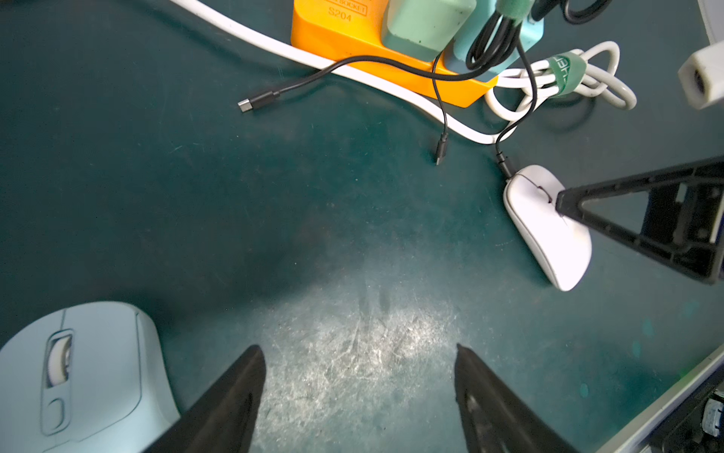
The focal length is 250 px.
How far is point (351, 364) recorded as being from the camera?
0.175 m

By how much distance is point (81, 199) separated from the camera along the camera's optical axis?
140 mm

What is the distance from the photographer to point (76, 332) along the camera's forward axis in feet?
0.387

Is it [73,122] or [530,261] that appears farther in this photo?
[530,261]

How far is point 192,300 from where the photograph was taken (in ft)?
0.497

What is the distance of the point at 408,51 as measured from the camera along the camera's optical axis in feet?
0.558

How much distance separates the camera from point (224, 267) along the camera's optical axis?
15.8 cm

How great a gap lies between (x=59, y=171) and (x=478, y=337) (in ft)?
0.966

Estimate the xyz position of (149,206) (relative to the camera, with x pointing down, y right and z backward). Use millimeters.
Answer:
(-7, -123, -149)

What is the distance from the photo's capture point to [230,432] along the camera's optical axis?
2.78 inches

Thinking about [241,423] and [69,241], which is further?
[69,241]

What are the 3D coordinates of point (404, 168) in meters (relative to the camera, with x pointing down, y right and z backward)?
(-0.038, 0.037, -0.201)

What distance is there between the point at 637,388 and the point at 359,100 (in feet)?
1.245

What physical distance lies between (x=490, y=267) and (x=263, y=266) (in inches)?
7.19

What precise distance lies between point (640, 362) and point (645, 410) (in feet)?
0.142

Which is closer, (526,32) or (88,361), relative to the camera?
(88,361)

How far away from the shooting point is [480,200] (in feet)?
0.720

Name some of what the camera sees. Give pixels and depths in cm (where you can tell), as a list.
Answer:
- thin black cable [505, 168]
- pale blue mouse [78, 372]: 11.3 cm
- orange power strip [336, 36]: 16.5 cm
